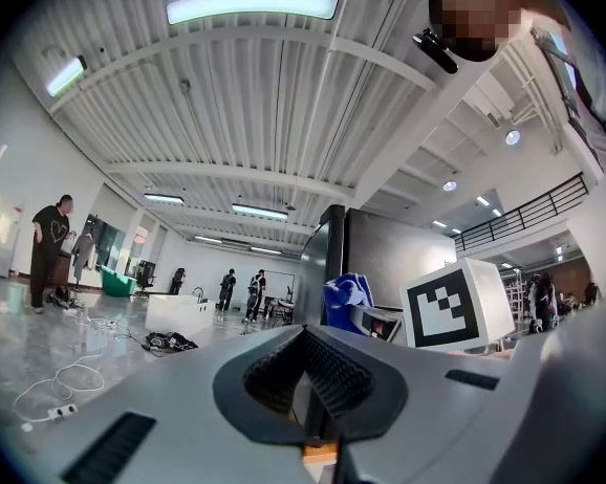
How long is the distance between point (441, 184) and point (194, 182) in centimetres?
681.4

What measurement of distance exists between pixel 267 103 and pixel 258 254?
13.786ft

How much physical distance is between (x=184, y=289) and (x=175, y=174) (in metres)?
3.752

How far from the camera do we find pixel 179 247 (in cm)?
485.5

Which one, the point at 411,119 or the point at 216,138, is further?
the point at 216,138

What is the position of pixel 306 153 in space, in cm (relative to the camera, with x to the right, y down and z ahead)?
(5.3, -129.0, 214.5)

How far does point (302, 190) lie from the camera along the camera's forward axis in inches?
105.74

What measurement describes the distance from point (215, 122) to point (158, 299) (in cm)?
277.3

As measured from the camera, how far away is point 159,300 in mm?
1936

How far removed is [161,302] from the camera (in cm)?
194.8

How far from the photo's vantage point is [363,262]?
28.7 cm

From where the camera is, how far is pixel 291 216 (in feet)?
13.202

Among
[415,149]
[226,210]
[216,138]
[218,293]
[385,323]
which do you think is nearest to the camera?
[385,323]

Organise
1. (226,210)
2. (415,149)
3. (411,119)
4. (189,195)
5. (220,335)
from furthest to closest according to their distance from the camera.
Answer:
(226,210) > (189,195) > (220,335) > (415,149) > (411,119)

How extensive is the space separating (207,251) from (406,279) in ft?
18.795

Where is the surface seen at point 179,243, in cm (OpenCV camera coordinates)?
(-445.2, 2.5, 490.1)

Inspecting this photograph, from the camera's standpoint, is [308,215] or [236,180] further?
[308,215]

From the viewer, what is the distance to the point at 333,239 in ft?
0.979

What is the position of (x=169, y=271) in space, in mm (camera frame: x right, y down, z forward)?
(-4636, 1001, 4486)

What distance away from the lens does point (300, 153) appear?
2148 millimetres

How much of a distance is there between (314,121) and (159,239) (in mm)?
5897

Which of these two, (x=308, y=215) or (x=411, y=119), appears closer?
(x=411, y=119)

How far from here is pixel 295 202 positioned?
3.407 meters
